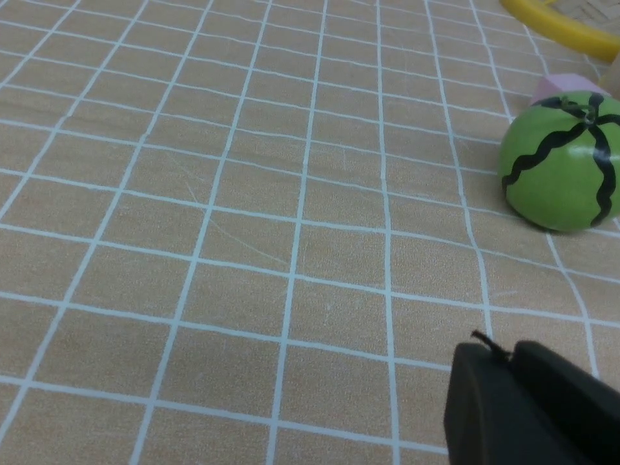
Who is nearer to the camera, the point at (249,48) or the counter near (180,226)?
counter near (180,226)

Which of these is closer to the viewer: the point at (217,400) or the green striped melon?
point at (217,400)

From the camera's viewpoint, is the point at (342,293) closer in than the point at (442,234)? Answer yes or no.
yes

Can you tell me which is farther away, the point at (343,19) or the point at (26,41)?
point at (343,19)

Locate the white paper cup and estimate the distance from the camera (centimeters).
no white paper cup in view

